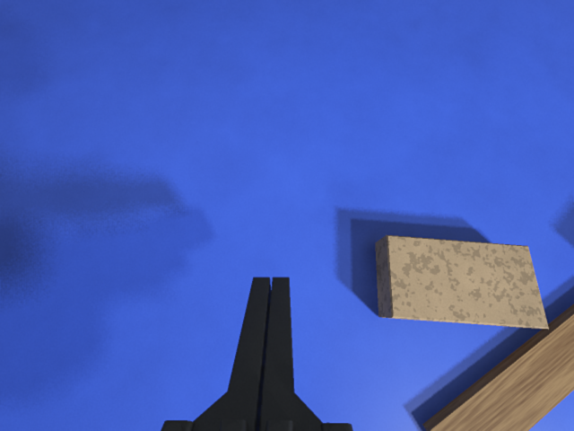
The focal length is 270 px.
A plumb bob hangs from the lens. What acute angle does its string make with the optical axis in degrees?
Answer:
20
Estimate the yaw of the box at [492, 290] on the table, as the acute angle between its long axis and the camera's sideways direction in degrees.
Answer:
4
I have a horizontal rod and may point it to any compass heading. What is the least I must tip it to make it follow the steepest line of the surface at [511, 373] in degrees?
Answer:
1
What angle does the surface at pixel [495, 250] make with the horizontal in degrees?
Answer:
0
